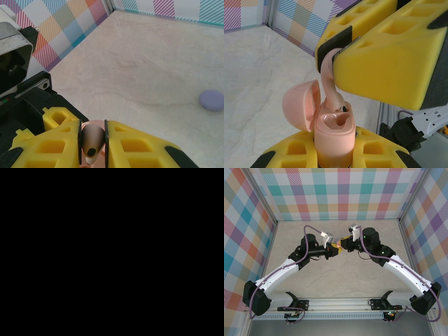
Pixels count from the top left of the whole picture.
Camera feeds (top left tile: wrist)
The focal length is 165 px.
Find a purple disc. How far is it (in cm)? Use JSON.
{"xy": [212, 100], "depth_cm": 36.6}
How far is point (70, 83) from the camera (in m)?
0.619
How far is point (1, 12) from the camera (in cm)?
11.8
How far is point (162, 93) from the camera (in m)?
0.445
